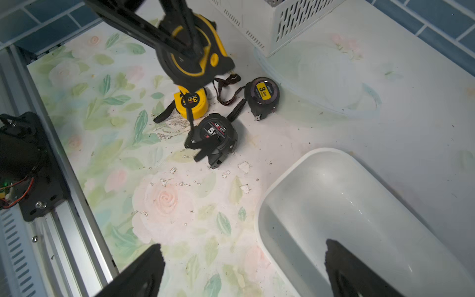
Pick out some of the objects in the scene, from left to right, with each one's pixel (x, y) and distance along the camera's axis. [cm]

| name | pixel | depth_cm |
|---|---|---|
| yellow tape measure | [198, 101] | 30.4 |
| white plastic basket | [269, 28] | 30.5 |
| white plastic tray | [327, 193] | 27.4 |

